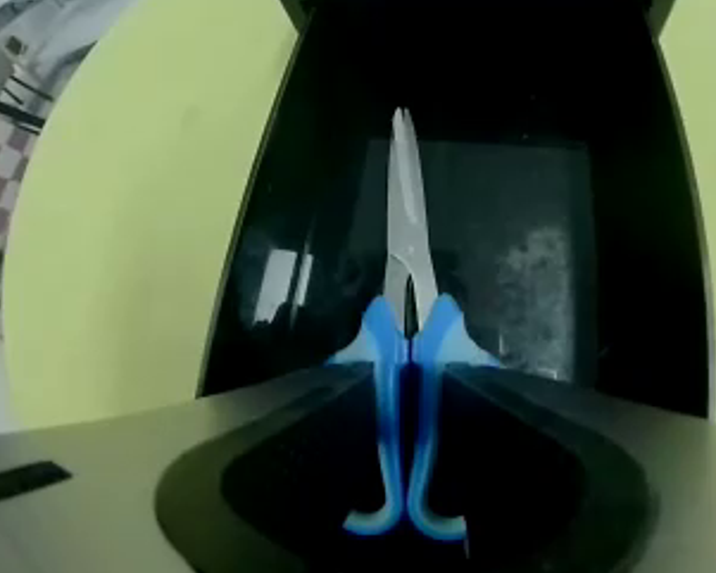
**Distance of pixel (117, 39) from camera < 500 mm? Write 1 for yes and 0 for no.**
1

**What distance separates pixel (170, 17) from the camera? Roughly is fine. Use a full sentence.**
In this image, the depth of pixel (170, 17) is roughly 236 mm.

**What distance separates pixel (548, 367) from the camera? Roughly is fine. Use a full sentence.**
The camera sees pixel (548, 367) at a depth of 145 mm.

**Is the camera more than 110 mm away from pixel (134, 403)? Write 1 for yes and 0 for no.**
1

